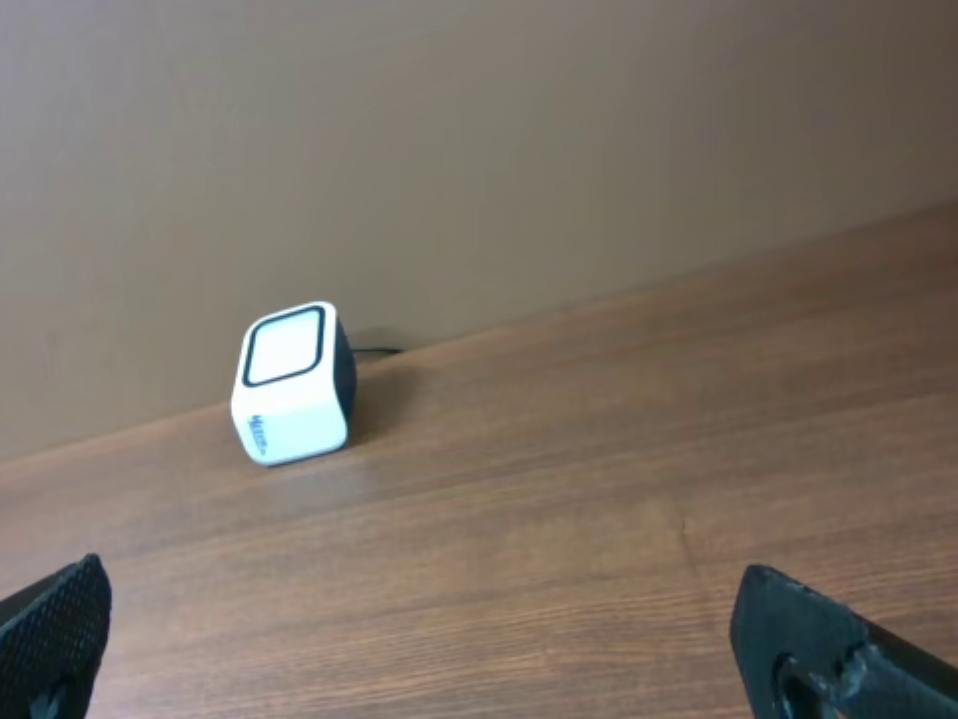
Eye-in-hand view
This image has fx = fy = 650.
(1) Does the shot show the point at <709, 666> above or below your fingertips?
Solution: below
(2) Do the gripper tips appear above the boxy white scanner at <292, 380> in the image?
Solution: no
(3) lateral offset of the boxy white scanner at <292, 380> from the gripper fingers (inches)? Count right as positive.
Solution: -4.1
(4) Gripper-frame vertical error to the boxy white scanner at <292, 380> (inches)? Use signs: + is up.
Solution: -6.2
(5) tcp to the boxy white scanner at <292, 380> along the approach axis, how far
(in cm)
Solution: 38.3
